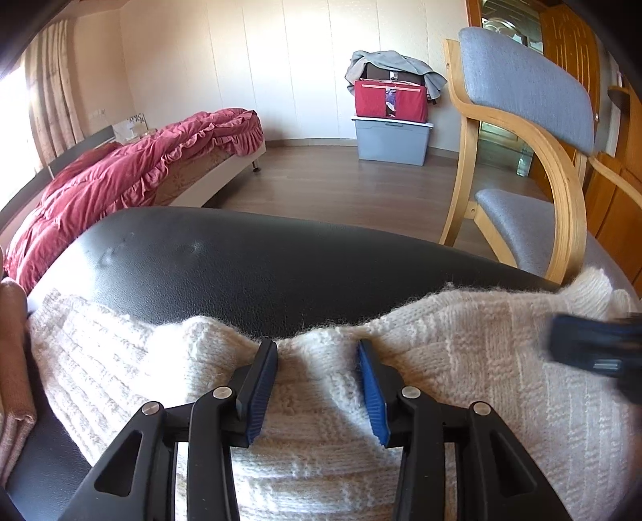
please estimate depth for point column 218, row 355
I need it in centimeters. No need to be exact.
Somewhere near 10 cm.
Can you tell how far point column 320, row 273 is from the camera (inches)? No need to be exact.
Roughly 7 in.
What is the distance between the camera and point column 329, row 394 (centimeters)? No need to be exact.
Roughly 10 cm from the viewpoint.
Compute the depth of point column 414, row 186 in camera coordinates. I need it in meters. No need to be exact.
It's 1.43 m away.
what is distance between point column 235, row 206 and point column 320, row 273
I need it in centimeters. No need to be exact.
My estimate is 140 cm.
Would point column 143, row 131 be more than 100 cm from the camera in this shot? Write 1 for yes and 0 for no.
1
